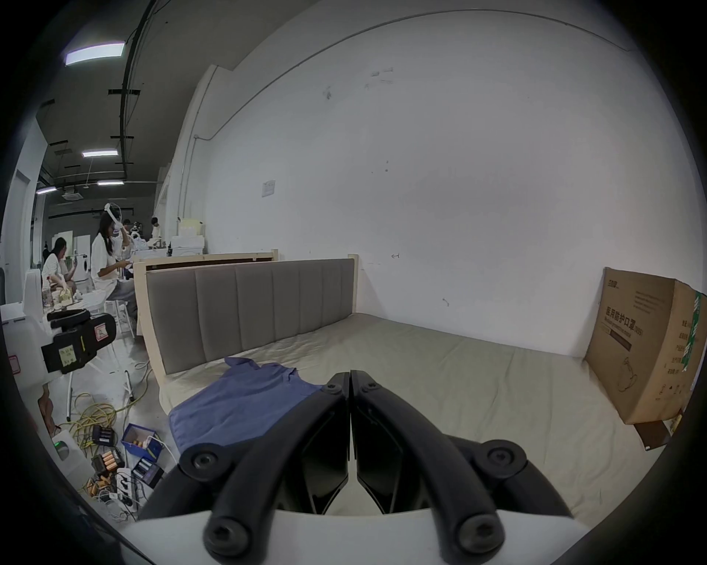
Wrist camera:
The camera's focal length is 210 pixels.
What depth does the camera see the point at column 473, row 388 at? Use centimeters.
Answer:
57.5cm.
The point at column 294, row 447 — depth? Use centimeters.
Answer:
5.0cm.
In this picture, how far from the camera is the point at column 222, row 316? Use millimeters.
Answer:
663mm.
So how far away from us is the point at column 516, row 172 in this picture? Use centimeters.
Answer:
77.0cm.
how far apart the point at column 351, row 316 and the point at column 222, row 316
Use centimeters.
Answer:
81.6cm.
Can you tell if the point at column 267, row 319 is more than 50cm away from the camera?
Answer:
Yes.
